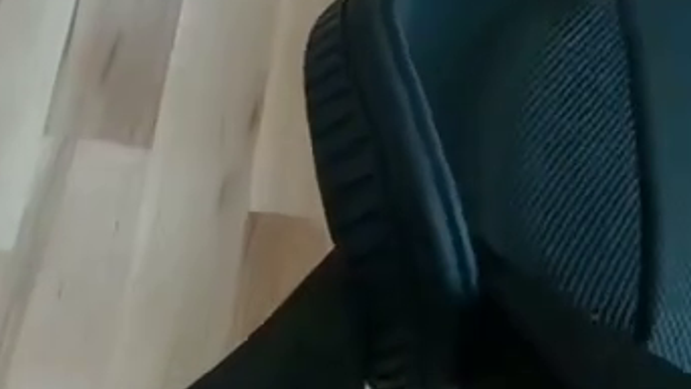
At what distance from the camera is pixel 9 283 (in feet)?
0.84

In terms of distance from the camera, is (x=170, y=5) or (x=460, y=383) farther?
(x=170, y=5)

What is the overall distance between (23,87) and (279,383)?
0.816ft

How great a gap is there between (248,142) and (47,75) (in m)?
0.09

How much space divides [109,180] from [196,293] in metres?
0.06

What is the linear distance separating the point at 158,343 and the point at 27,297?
0.05 meters

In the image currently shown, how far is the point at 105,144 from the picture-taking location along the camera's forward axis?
0.27 metres

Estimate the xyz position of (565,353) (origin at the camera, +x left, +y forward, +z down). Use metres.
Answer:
(-0.023, 0.068, 0.016)

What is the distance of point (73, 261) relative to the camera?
0.26 m

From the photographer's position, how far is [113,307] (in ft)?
0.87

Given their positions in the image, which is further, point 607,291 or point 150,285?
point 150,285

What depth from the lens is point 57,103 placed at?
0.27 metres

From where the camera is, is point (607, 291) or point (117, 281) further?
point (117, 281)

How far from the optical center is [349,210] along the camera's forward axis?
9.9cm

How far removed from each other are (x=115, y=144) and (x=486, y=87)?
0.20 meters

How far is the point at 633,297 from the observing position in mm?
107

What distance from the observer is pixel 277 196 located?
0.29 meters

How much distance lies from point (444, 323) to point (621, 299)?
0.04m

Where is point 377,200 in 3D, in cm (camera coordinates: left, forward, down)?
(-0.5, 9.5, 0.1)

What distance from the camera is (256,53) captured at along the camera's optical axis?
29.8 cm

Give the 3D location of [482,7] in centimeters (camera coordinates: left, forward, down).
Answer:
(-2.5, 11.8, -3.5)
